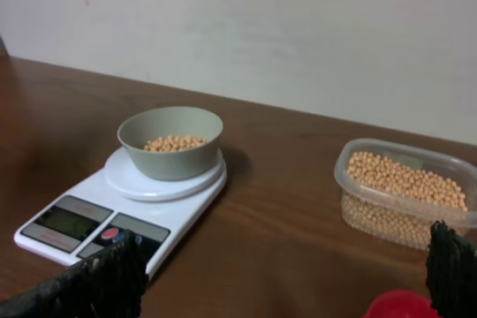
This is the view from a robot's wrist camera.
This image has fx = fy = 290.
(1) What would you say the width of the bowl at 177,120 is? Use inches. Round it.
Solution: 5 in
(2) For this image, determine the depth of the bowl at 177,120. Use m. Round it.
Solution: 0.39 m
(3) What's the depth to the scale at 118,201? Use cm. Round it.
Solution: 33 cm
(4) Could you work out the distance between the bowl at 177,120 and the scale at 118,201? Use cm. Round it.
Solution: 13 cm
